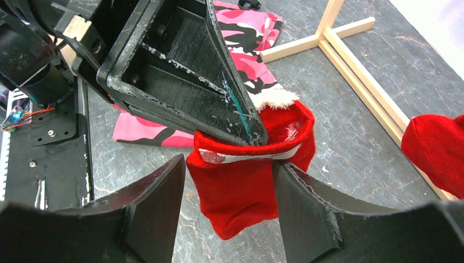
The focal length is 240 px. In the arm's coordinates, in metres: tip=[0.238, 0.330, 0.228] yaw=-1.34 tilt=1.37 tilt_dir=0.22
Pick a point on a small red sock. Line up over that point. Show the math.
Small red sock: at (432, 143)
Where the gripper would land: (228, 158)
Gap right in the picture ≈ 0.150 m
Gap up in the picture ≈ 0.017 m
Picture right, in the arm's axes = (cos(yaw), sin(yaw)) = (cos(-1.34), sin(-1.34)) = (0.229, -0.973)
Picture up, in the arm's axes = (-sin(yaw), cos(yaw)) = (0.973, 0.229)
Move = gap right * picture right + gap up * picture up = 0.150 * (0.229, -0.973) + 0.017 * (0.973, 0.229) = (0.051, -0.142) m
Goal = tip + move = (0.238, 0.330) + (0.051, -0.142) = (0.289, 0.188) m
Distance to move = sqrt(0.051^2 + (-0.142)^2) = 0.151 m
Already lined up (within 0.02 m)? 0.151 >= 0.02, so no
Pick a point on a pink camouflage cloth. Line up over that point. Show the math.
Pink camouflage cloth: at (250, 27)
Where the gripper would land: (228, 158)
Gap right in the picture ≈ 0.044 m
Gap up in the picture ≈ 0.324 m
Picture right, in the arm's axes = (cos(yaw), sin(yaw)) = (cos(-1.34), sin(-1.34)) = (0.229, -0.973)
Picture up, in the arm's axes = (-sin(yaw), cos(yaw)) = (0.973, 0.229)
Move = gap right * picture right + gap up * picture up = 0.044 * (0.229, -0.973) + 0.324 * (0.973, 0.229) = (0.325, 0.031) m
Goal = tip + move = (0.238, 0.330) + (0.325, 0.031) = (0.563, 0.361) m
Distance to move = sqrt(0.325^2 + 0.031^2) = 0.326 m
Already lined up (within 0.02 m)? 0.326 >= 0.02, so no
